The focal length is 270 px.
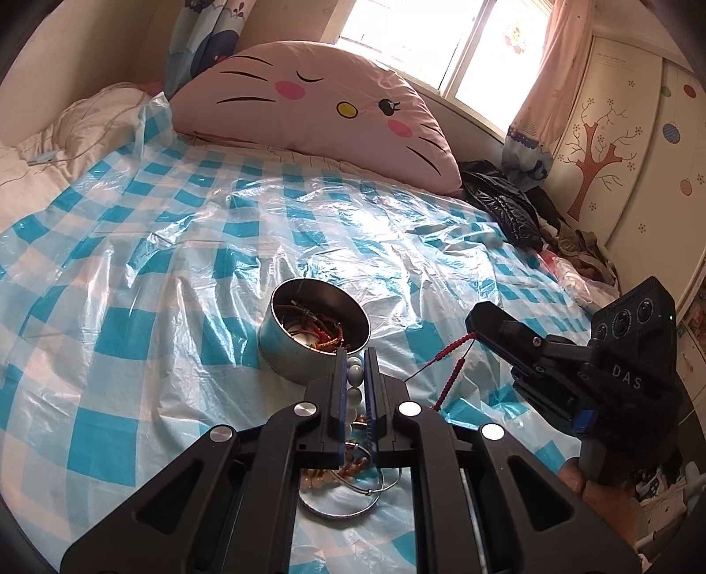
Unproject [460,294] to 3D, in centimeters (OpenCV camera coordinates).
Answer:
(19.1, 1.2, 44.5)

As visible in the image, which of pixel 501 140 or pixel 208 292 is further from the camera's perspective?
pixel 501 140

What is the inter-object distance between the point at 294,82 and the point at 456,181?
0.70 metres

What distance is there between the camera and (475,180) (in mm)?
1006

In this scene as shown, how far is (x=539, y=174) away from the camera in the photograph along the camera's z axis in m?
1.17

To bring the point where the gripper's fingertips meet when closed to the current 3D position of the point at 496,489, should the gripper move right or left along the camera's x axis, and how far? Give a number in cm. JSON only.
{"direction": "right", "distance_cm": 3.6}

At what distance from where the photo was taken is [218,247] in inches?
12.34

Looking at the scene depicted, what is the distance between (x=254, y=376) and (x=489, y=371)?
278 mm

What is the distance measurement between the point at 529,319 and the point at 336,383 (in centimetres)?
52.1

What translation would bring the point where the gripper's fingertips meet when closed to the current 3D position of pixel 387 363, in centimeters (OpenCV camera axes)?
(4.0, 4.7, 15.2)

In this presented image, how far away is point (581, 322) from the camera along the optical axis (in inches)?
23.42

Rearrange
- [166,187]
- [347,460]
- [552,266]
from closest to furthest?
[347,460], [166,187], [552,266]

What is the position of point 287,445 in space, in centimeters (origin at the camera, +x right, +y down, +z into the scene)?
(-1.7, 4.2, 6.3)

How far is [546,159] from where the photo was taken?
1.08m

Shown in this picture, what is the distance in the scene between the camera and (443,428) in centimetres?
7.0

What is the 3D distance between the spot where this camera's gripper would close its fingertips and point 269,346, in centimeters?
12.0

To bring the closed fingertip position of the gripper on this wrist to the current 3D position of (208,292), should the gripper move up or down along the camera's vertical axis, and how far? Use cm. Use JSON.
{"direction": "up", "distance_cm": 2.9}

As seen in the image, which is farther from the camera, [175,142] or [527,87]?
[527,87]

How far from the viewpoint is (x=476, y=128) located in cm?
111.9

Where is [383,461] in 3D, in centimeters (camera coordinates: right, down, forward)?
(0.9, 5.0, 6.6)

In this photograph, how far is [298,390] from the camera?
0.743 feet

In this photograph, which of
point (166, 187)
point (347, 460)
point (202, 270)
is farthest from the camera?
point (166, 187)

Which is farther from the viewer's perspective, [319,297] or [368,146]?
[368,146]

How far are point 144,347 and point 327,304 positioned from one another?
0.635ft

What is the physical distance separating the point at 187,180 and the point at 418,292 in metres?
0.51

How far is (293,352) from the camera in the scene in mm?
212

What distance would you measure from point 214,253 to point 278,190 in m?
0.33
